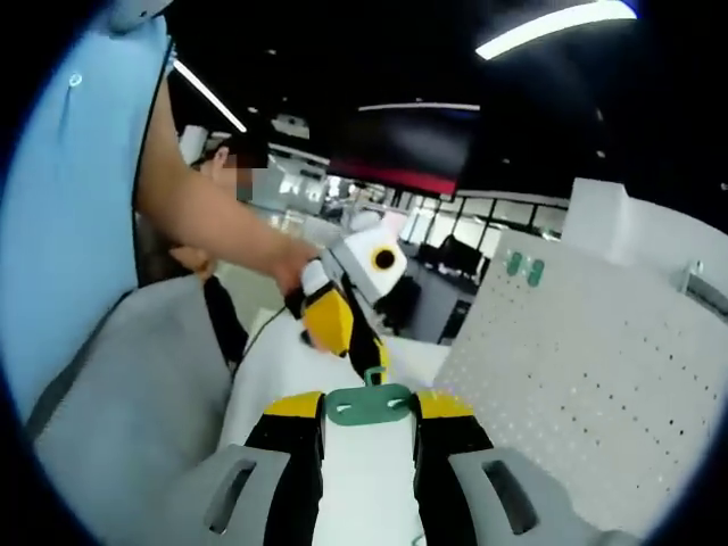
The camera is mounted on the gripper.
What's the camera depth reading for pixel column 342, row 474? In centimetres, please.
About 23.3 cm from the camera.
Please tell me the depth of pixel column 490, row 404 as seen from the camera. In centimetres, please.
About 32.0 cm from the camera.
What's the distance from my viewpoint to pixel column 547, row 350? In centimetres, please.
Depth: 25.7 cm.
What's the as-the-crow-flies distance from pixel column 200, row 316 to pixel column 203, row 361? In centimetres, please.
Just about 6.0 cm.
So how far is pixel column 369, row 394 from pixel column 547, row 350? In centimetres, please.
It comes to 29.4 cm.
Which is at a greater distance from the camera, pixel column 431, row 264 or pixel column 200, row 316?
Pixel column 431, row 264.
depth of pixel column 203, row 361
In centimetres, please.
About 25.3 cm from the camera.
